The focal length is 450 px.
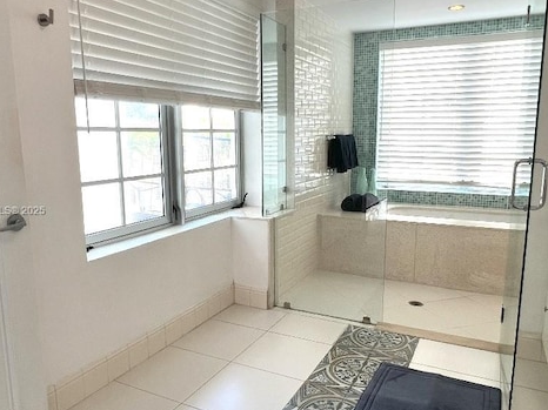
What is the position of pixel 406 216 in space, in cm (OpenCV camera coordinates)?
(117, 10, 401)

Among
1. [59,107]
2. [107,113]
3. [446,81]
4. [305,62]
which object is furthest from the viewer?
[446,81]

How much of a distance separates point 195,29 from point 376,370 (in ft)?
7.29

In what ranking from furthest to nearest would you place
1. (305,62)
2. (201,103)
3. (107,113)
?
1. (305,62)
2. (201,103)
3. (107,113)

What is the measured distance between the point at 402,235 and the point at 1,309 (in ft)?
9.96

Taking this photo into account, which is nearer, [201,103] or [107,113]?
[107,113]

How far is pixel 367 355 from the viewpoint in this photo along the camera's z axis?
2.58 meters

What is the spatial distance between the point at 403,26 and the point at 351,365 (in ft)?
11.0

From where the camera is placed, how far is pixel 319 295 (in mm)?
3372

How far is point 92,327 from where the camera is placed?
218 centimetres

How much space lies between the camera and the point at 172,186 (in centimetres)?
287

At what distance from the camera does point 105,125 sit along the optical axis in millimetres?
2350

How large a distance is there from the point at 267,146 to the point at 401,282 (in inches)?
65.7

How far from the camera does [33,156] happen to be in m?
1.84

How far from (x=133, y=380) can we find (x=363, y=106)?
2438mm

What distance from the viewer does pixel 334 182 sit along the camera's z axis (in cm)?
354

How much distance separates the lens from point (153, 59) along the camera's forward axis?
2423 mm

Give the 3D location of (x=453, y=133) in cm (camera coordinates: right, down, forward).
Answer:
(173, -69, 440)

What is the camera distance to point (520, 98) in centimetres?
410

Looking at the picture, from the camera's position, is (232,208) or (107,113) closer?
(107,113)

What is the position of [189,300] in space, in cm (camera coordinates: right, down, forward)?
(-54, 61, 289)

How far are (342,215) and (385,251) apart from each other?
1.45ft
